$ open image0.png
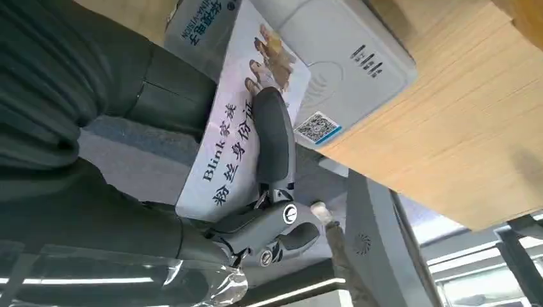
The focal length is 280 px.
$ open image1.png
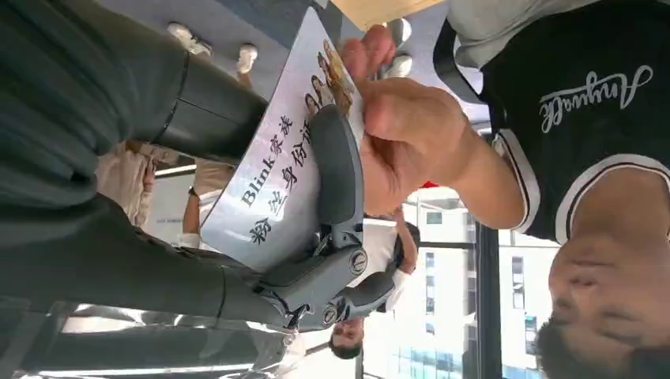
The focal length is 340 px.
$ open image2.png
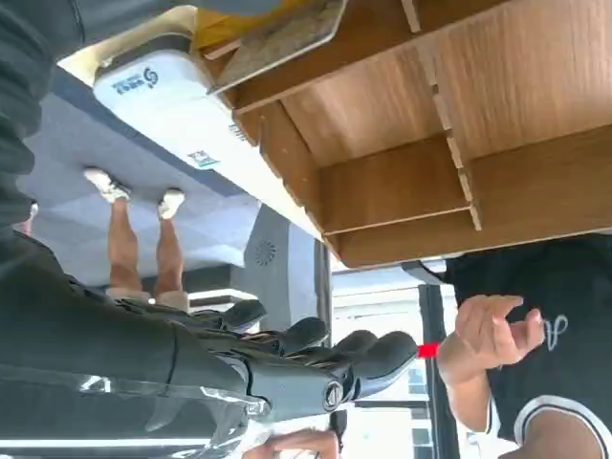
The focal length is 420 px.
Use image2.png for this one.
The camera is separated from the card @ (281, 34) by 16.5 cm.
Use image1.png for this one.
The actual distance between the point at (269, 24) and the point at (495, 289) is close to 206.9 cm.
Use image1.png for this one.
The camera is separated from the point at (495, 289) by 220.6 cm.
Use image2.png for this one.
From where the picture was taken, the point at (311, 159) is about 28.3 cm away.
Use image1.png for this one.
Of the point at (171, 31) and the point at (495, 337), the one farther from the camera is the point at (495, 337).
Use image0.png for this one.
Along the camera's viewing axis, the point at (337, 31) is 13.3 cm out.
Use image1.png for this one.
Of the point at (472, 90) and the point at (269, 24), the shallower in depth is the point at (472, 90).
